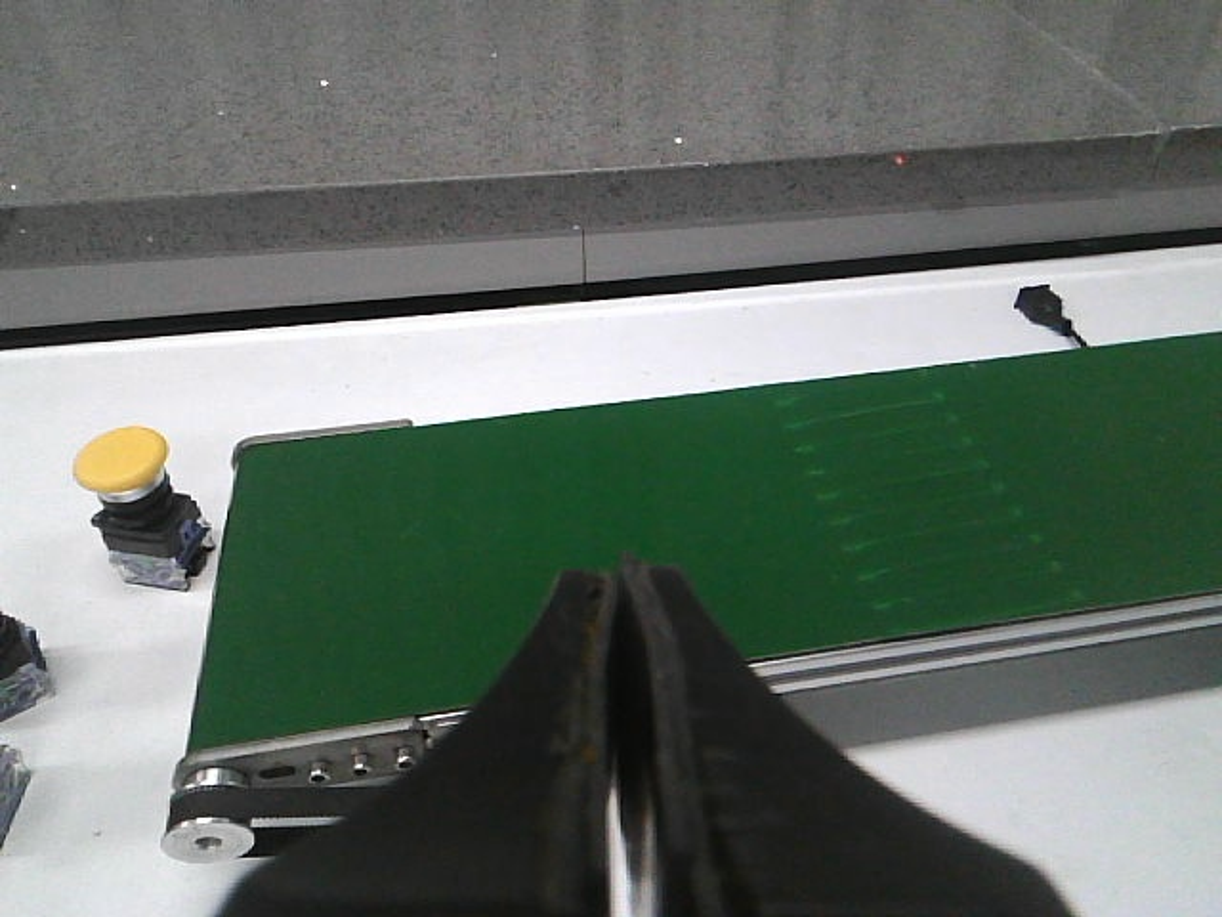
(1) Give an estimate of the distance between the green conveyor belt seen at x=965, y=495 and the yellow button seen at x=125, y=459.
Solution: It comes to 36.1 cm.
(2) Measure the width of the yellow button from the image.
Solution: Looks like 3.7 cm.
